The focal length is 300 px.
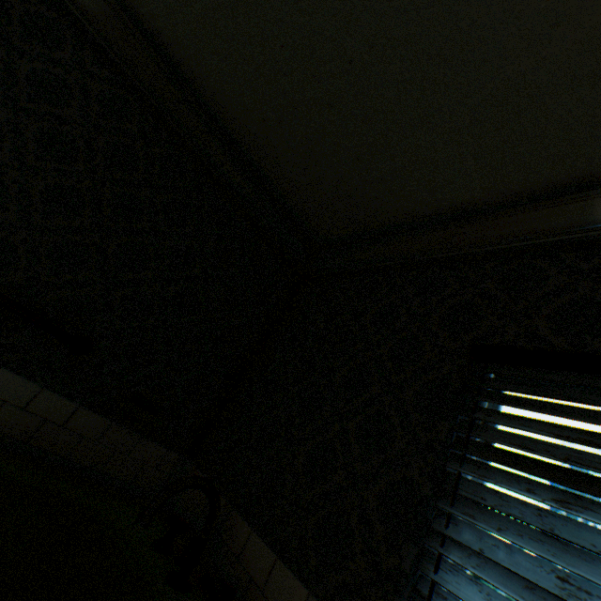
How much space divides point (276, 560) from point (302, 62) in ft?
8.05

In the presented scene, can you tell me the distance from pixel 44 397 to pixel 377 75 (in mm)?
2477

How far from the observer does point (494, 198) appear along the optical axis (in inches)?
66.9

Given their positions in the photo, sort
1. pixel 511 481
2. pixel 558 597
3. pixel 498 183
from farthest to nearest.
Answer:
pixel 498 183 → pixel 511 481 → pixel 558 597

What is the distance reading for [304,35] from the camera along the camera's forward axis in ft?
4.99

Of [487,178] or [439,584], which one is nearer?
[439,584]

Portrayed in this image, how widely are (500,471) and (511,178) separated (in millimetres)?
1405

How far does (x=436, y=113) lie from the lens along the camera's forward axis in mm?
1509

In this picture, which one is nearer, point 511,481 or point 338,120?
point 511,481

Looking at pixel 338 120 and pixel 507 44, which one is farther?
pixel 338 120

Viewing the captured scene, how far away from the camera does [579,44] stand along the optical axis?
43.8 inches

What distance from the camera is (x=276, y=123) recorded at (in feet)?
6.57

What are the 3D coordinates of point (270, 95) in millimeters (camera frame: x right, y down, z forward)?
(-184, -1273, 1864)

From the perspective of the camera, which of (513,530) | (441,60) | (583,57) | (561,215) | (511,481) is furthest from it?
(561,215)

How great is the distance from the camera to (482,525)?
100 centimetres

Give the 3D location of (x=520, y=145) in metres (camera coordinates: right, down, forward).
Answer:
(1.06, -0.75, 1.44)

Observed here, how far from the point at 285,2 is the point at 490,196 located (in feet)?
4.76

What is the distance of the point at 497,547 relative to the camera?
0.96m

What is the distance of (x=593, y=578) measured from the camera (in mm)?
801

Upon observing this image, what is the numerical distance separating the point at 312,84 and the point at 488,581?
7.44 ft

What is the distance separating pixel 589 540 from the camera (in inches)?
33.8

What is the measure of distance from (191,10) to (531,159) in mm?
1997

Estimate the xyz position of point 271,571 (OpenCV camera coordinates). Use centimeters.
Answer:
(-12, 118, 130)
